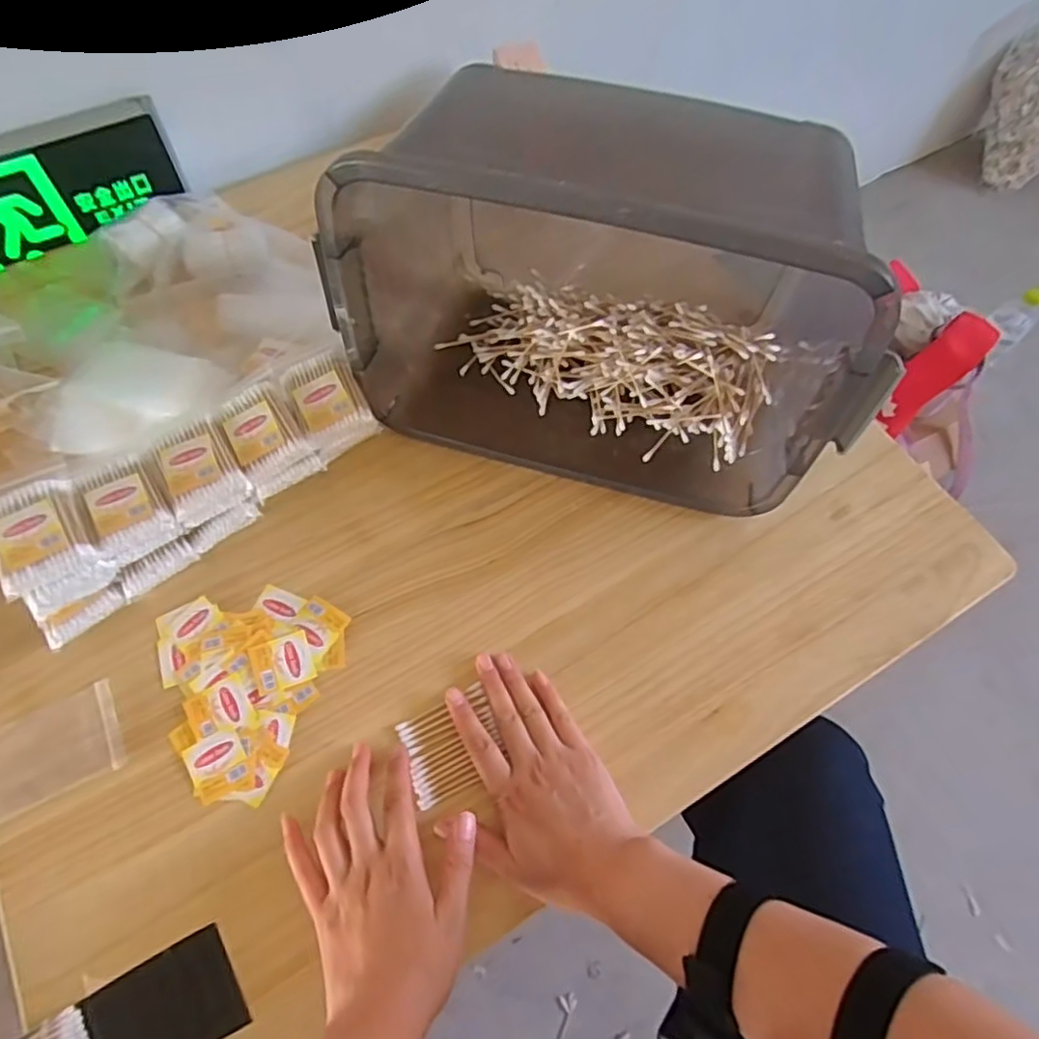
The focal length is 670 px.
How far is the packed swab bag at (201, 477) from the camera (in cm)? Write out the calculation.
Endpoints: (176, 433), (219, 514)
True size: about 7.2 cm
Apparent size = sqrt((219 - 176)^2 + (514 - 433)^2) = 92 px
Distance from the camera = focal length * true size / apparent size = 670 * 7.2 / 92 = 52.4 cm
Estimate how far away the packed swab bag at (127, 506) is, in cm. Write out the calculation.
Endpoints: (101, 467), (148, 555)
True size: about 7.6 cm
Apparent size = sqrt((148 - 101)^2 + (555 - 467)^2) = 100 px
Distance from the camera = focal length * true size / apparent size = 670 * 7.6 / 100 = 50.9 cm
